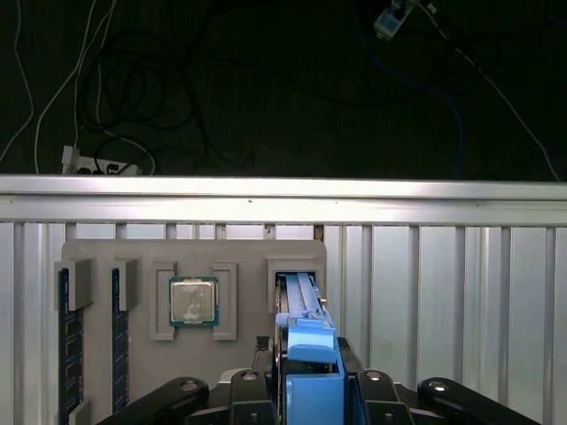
Input: After a horizontal flip of the image, would the processor chip at <193, 301> sit on the right side of the disk?
Output: Yes
Input: From the camera's view, the disk is not on which side of the processor chip at <193, 301>: left or right?
Output: Left
Input: If a function returns true when its first argument is farther from the camera, does `check(the disk, the processor chip at <193, 301>)` return true?
Output: No
